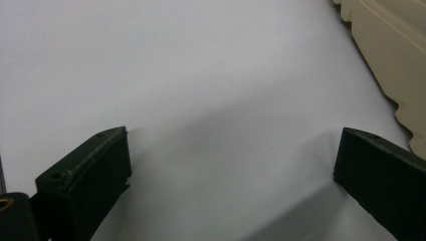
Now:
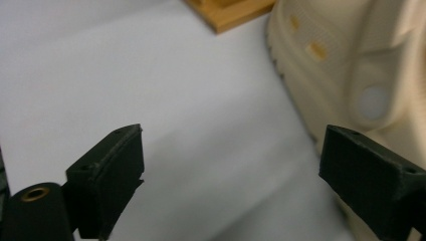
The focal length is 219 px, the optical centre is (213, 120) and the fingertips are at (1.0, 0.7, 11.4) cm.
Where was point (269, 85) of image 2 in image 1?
[330, 35]
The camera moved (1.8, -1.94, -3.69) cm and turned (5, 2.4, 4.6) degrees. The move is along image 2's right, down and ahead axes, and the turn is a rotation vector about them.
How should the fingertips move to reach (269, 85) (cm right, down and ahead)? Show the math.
In image 1: (330, 35)
Lens distortion: small
With the camera's turn undone = (330, 35) rotated by (-5, -2.4, -4.6) degrees = (309, 50)
Shift in x = 309 - 269 = 40 px
Pixels from centre = 309 - 213 = 96 px
Depth = (focal length * move right - pixels from centre * move ahead) / shift = (219 * 1.8 - 96 * (-3.69)) / 40 = (394.2 - (-354.24)) / 40 = 748.44 / 40 = 18.7 cm
Right of the camera = (x - centre x) * depth / focal length = (269 - 213) * 18.7 / 219 = 4.8 cm
Down from the camera = (y - centre y) * depth / focal length = (85 - 120) * 18.7 / 219 = -3.0 cm
Offset = (right, down, depth) - fingertips = (4.8, -3.0, 18.7) - (1.0, 0.7, 11.4) = (3.8, -3.7, 7.3) cm
Between the fingers? no
